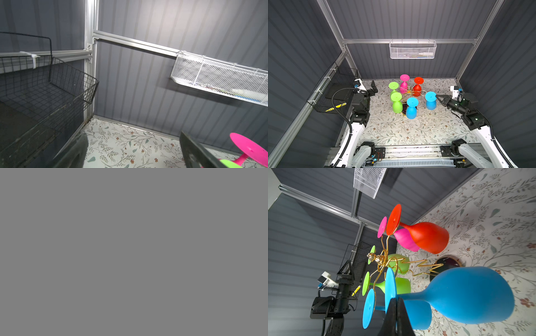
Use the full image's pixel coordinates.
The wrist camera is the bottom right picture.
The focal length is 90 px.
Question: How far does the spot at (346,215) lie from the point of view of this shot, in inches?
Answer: 32.5 in.

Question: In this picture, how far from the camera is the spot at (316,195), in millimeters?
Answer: 705 mm.

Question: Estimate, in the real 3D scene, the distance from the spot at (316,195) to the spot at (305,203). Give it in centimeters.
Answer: 11.0 cm.

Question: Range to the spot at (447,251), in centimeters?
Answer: 42.8 cm.

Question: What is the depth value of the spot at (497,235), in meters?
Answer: 0.288 m.

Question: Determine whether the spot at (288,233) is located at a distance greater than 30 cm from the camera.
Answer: Yes.

